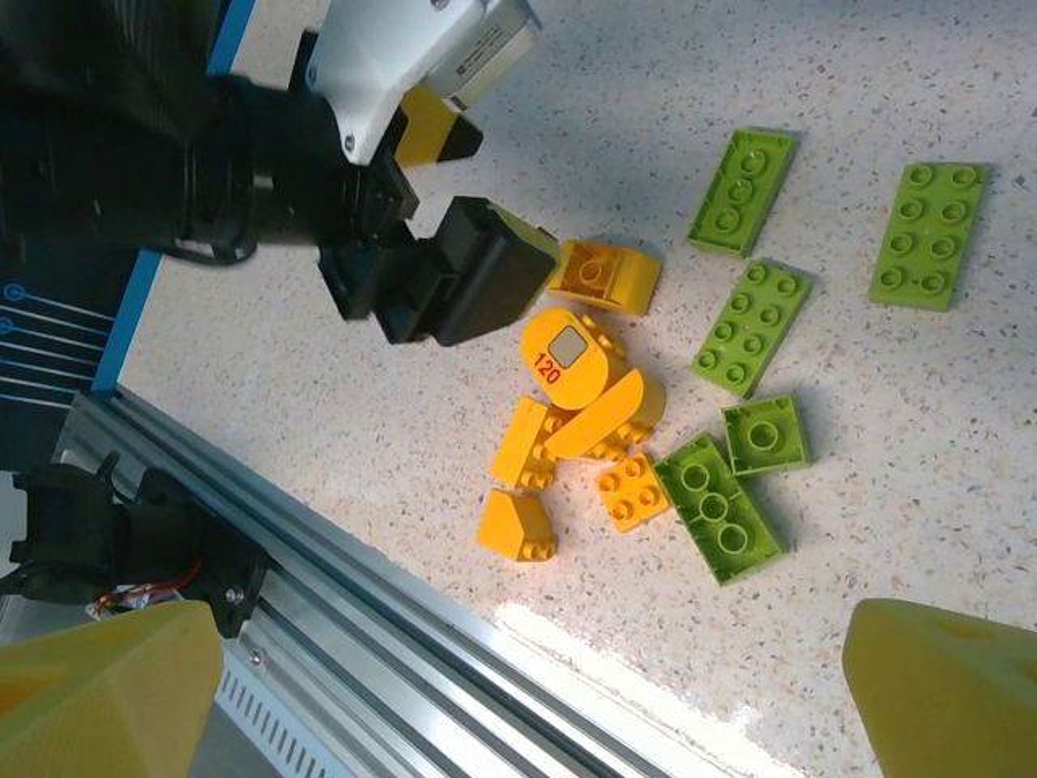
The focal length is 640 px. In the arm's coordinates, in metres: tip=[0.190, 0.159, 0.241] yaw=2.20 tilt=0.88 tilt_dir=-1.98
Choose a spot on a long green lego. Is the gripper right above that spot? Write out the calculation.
Long green lego: at (937, 195)
Spot straight below the gripper: (802, 588)
Gap right in the image ≈ 0.077 m
Gap up in the image ≈ 0.165 m
Image right, in the arm's axes = (cos(yaw), sin(yaw)) = (cos(2.20), sin(2.20)) = (-0.589, 0.808)
Image up, in the arm's axes = (-sin(yaw), cos(yaw)) = (-0.808, -0.589)
Move = gap right · image right + gap up · image up = 0.077 · (-0.589, 0.808) + 0.165 · (-0.808, -0.589) = (-0.179, -0.035) m
Goal = tip + move = (0.190, 0.159) + (-0.179, -0.035) = (0.011, 0.124) m
Length of the move = √((-0.179)² + (-0.035)²) = 0.182 m
Lined up (within 0.02 m)? 0.182 ≥ 0.02, so no
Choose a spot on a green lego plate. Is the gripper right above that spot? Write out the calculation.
Green lego plate: at (721, 517)
Spot straight below the gripper: (802, 588)
Gap right in the image ≈ -0.026 m
Gap up in the image ≈ 0.032 m
Image right, in the arm's axes = (cos(yaw), sin(yaw)) = (cos(2.20), sin(2.20)) = (-0.589, 0.808)
Image up, in the arm's axes = (-sin(yaw), cos(yaw)) = (-0.808, -0.589)
Move = gap right · image right + gap up · image up = -0.026 · (-0.589, 0.808) + 0.032 · (-0.808, -0.589) = (-0.011, -0.040) m
Goal = tip + move = (0.190, 0.159) + (-0.011, -0.040) = (0.179, 0.119) m
Length of the move = √((-0.011)² + (-0.040)²) = 0.041 m
Lined up (within 0.02 m)? 0.041 ≥ 0.02, so no
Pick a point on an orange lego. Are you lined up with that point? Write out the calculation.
Orange lego: at (606, 276)
Spot straight below the gripper: (802, 588)
Gap right in the image ≈ -0.078 m
Gap up in the image ≈ 0.164 m
Image right, in the arm's axes = (cos(yaw), sin(yaw)) = (cos(2.20), sin(2.20)) = (-0.589, 0.808)
Image up, in the arm's axes = (-sin(yaw), cos(yaw)) = (-0.808, -0.589)
Move = gap right · image right + gap up · image up = -0.078 · (-0.589, 0.808) + 0.164 · (-0.808, -0.589) = (-0.087, -0.160) m
Goal = tip + move = (0.190, 0.159) + (-0.087, -0.160) = (0.103, -0.001) m
Length of the move = √((-0.087)² + (-0.160)²) = 0.182 m
Lined up (within 0.02 m)? 0.182 ≥ 0.02, so no
